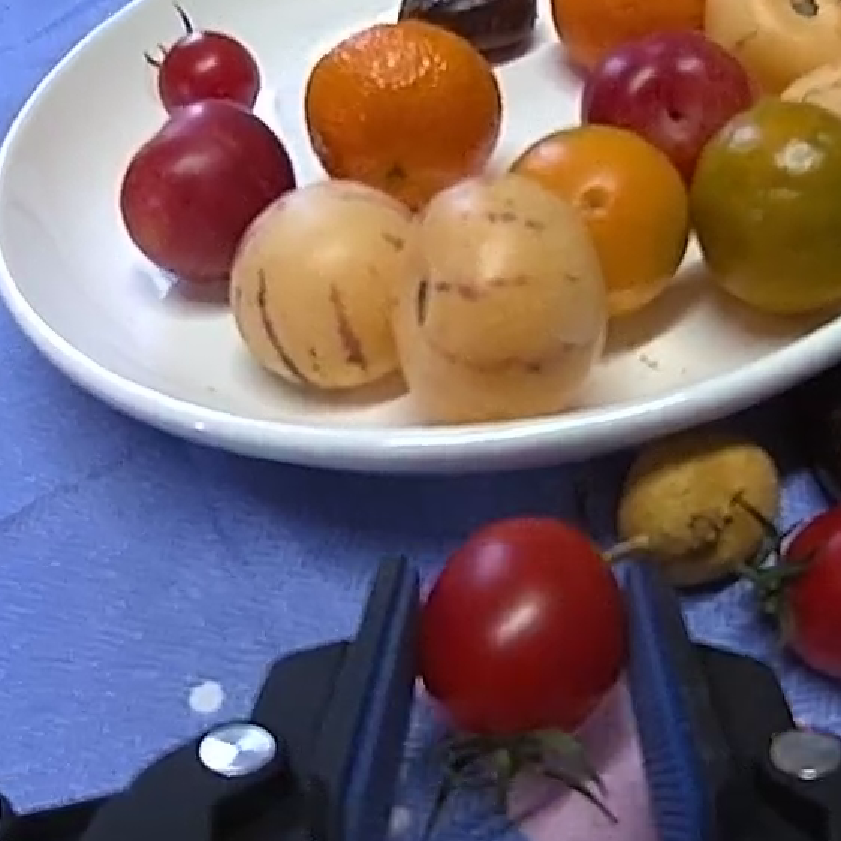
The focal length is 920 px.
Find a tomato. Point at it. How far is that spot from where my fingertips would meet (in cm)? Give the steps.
Where the fingertips would meet: at (516, 582), depth ≈ 13.1 cm
Tomato: at (520, 621), depth ≈ 11.2 cm
Ahead = object depth - fingertip depth = 11.2 - 13.1 = -1.9 cm
Right of the fingertips ≈ 0.0 cm
Down from the fingertips ≈ 0.0 cm
Straight-line distance = √(ahead² + right² + down²) = √((-1.9)² + 0.0² + 0.0²) = 1.9 cm
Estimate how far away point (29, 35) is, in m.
0.330
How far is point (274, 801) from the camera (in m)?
0.075
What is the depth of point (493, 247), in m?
0.135
